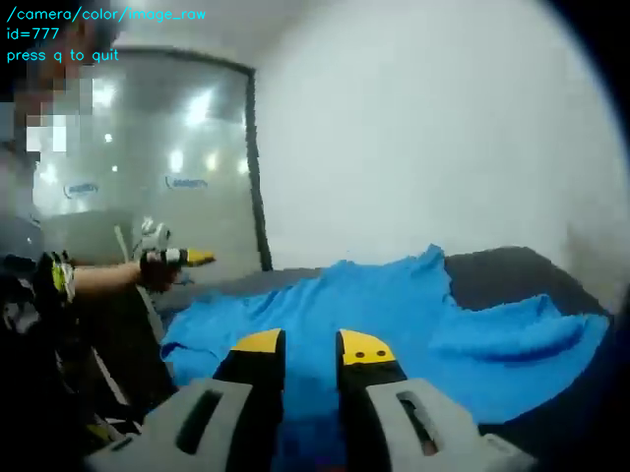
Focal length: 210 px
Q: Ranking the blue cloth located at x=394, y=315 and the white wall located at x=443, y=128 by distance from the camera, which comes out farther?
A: The white wall.
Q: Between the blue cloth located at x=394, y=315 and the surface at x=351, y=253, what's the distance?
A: 24.0 inches.
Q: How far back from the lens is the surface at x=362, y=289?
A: 15.6 inches.
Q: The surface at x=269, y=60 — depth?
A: 44.2 inches.
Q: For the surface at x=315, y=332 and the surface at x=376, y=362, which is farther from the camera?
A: The surface at x=315, y=332.
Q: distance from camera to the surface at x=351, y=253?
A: 33.1 inches.
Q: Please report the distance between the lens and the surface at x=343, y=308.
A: 12.2 inches.
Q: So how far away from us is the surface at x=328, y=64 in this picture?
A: 31.2 inches.
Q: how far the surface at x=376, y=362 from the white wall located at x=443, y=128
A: 28.4 inches.
